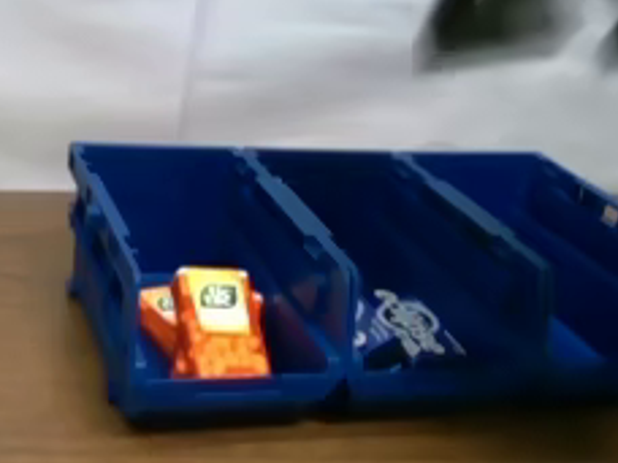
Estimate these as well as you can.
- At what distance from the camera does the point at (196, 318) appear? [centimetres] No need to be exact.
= 40
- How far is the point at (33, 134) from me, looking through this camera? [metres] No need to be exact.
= 0.59
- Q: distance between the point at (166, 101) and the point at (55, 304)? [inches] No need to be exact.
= 8
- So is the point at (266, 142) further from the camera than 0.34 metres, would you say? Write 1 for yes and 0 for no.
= 1
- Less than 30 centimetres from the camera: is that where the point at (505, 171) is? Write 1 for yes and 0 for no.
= 0
